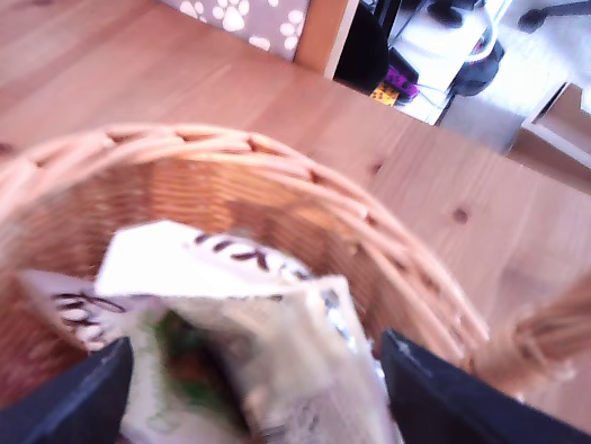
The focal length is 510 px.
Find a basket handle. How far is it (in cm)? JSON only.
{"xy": [529, 353], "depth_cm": 12.9}
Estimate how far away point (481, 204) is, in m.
0.335
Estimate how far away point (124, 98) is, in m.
0.368
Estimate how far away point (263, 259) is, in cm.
16.4
